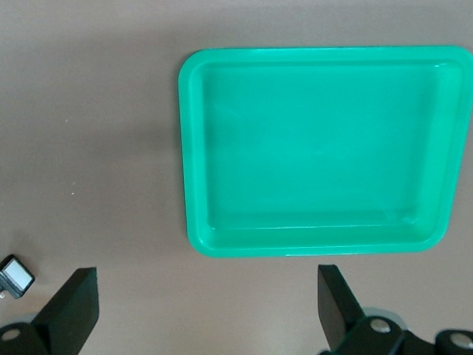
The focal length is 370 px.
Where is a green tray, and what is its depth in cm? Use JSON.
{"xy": [321, 151], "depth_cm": 46.1}
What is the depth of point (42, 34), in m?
0.411
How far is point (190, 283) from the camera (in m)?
0.524
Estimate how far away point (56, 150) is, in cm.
45.6
